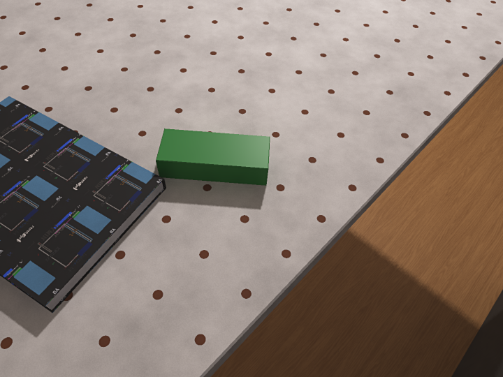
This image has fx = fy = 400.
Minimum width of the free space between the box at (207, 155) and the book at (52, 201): 7 mm
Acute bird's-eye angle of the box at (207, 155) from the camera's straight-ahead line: 89°
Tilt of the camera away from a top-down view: 36°
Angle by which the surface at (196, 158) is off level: 0°
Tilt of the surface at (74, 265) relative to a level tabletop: 0°
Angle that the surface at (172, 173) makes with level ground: 90°
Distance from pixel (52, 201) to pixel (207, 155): 163 mm
